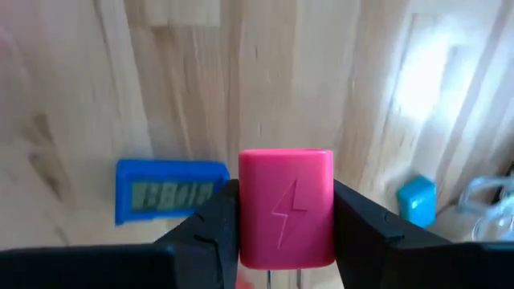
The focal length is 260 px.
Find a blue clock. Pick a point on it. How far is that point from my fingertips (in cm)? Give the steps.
Where the fingertips would meet: at (287, 189), depth ≈ 10.9 cm
Blue clock: at (168, 191), depth ≈ 14.6 cm
Forward = object depth - fingertip depth = 14.6 - 10.9 = 3.7 cm
Right of the fingertips ≈ -6.3 cm
Down from the fingertips ≈ 0.8 cm
Straight-line distance = √(forward² + right² + down²) = √(3.7² + (-6.3)² + 0.8²) = 7.3 cm
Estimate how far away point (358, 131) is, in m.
0.202
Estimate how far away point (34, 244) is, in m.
0.145
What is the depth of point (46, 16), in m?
0.104
